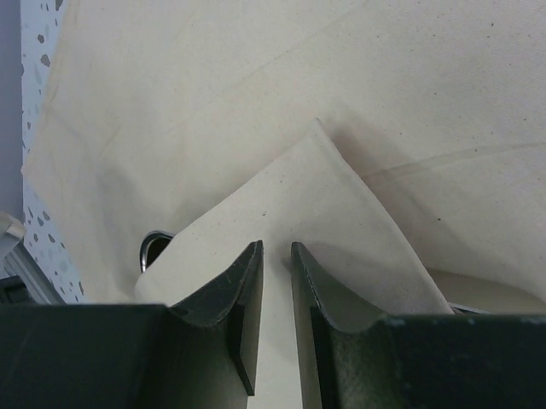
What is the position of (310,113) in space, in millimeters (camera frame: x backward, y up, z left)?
(-176, 51, -16)

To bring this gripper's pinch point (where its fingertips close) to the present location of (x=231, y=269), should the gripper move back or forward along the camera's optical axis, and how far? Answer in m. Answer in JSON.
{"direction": "back", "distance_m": 0.042}

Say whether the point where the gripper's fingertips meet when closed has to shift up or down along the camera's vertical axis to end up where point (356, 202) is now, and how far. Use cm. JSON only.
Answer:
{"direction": "up", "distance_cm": 2.1}

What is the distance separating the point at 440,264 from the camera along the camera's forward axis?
15.6 centimetres

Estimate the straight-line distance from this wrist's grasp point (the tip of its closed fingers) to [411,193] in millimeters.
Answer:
68

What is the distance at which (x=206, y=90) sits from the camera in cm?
21.5

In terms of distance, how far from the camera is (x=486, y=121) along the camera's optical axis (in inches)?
5.24

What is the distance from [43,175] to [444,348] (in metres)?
0.483

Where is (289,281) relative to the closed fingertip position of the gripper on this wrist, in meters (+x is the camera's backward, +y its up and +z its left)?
(-0.013, -0.017, -0.006)

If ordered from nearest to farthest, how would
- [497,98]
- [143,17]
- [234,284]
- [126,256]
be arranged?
[234,284] → [497,98] → [143,17] → [126,256]

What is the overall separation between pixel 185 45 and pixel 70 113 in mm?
184

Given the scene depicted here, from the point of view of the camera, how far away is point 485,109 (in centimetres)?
13.2

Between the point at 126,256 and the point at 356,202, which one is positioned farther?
the point at 126,256

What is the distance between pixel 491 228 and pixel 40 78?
17.05 inches

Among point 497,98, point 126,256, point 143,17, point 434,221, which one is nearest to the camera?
point 497,98

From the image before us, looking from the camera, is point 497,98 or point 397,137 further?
point 397,137

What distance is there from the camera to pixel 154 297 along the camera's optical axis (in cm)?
21.5

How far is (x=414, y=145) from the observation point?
15.1cm

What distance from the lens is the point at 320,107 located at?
0.565 feet

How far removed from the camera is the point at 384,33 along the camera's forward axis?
0.147 m

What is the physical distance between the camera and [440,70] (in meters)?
0.138

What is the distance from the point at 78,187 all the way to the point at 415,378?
1.297 ft

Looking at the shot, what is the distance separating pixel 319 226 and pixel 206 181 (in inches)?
4.46

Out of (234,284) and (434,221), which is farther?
(434,221)

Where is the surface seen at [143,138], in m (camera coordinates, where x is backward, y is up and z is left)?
(-0.266, 0.057, 0.108)

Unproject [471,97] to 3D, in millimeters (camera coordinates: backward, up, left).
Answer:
(-134, 45, -77)

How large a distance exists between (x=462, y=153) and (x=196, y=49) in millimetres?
167
